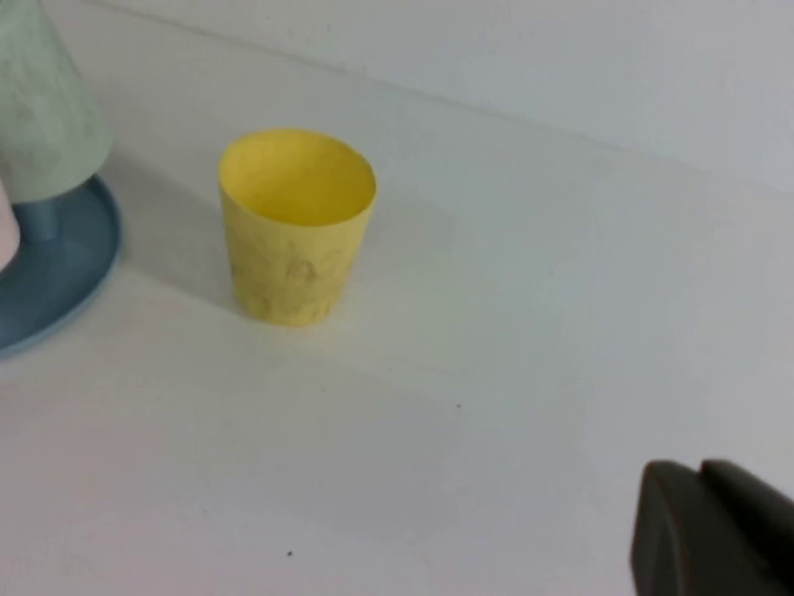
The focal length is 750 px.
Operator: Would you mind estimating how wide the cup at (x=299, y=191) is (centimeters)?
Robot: 6.5 centimeters wide.
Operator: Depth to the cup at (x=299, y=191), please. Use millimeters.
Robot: Approximately 401 millimeters.
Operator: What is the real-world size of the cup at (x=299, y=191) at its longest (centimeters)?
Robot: 10.0 centimeters or so.
